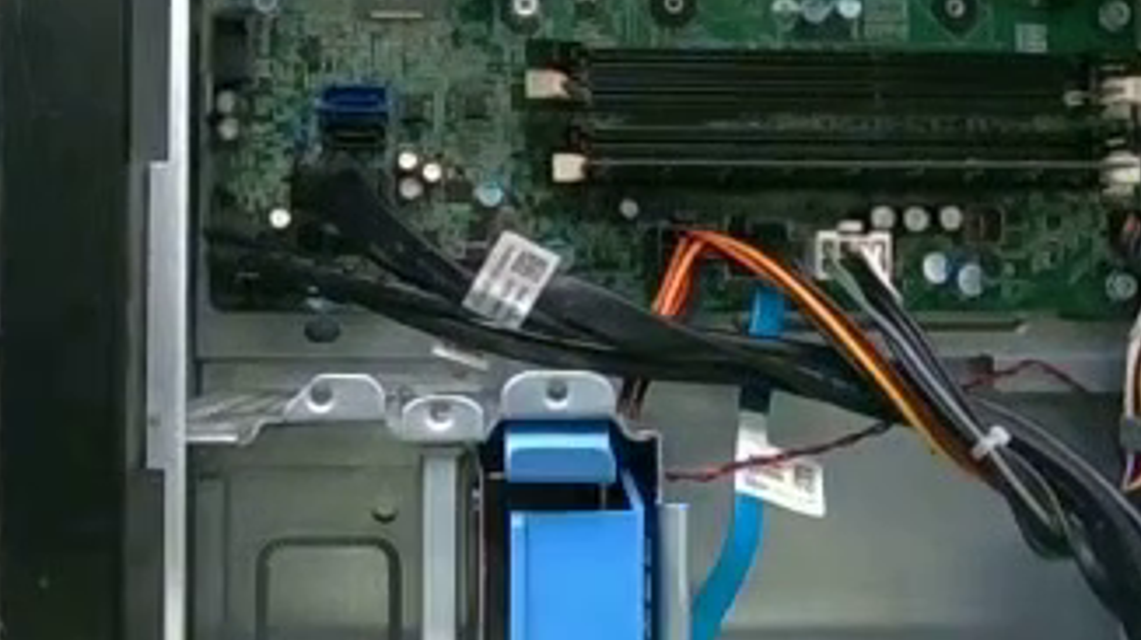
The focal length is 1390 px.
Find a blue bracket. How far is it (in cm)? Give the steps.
Pixel: (575, 561)
Endpoints: (509, 554), (645, 554)
Size in pixels = 645 − 509 = 136 px
Actual size ≈ 2.1 cm
Depth = focal length × actual size / size in pixels = 1390 × 2.1 / 136 = 21.5 cm
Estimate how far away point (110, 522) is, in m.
0.194
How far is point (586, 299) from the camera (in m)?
0.289
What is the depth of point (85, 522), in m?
0.194
